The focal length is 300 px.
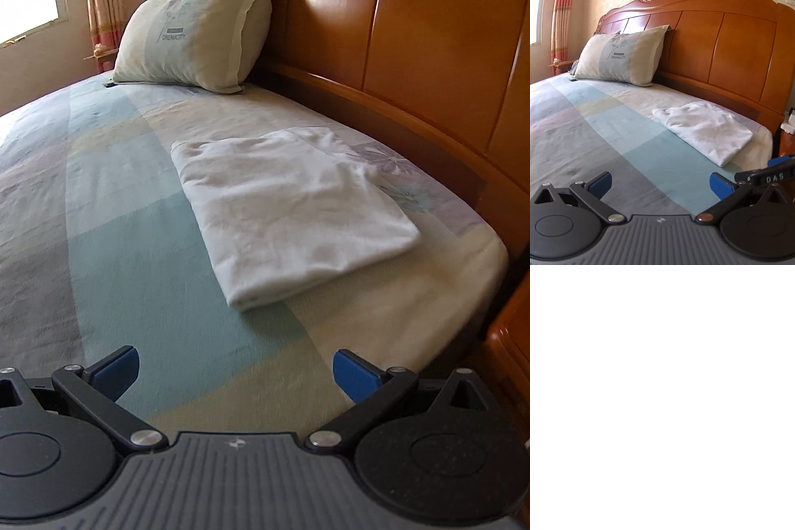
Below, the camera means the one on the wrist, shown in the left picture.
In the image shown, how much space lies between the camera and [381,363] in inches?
8.54

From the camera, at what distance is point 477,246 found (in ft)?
1.001

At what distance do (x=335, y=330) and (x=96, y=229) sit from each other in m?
0.283

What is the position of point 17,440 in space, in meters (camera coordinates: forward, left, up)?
(0.039, 0.052, -0.037)

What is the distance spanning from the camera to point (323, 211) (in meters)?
0.292

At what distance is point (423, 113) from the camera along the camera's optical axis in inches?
15.06

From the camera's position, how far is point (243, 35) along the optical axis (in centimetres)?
53.0

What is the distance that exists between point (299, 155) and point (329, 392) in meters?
0.261

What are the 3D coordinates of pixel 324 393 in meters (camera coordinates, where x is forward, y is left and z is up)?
(0.202, -0.044, -0.092)

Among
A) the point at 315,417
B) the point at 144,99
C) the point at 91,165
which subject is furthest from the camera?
the point at 144,99

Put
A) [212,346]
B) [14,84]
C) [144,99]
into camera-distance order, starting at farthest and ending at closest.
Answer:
[14,84], [144,99], [212,346]

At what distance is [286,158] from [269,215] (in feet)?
0.325

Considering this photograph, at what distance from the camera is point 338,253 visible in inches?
10.32

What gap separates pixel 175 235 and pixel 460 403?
288 millimetres

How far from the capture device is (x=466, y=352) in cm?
28.1

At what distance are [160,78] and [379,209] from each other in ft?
2.513

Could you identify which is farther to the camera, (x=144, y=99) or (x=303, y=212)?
(x=144, y=99)

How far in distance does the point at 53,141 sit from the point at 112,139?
0.197 m

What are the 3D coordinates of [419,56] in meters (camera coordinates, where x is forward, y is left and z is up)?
(0.339, -0.250, 0.324)

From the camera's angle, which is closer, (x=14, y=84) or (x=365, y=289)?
(x=365, y=289)

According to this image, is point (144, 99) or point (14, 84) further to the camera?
point (14, 84)

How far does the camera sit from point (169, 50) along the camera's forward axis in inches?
24.20

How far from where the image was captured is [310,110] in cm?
56.4
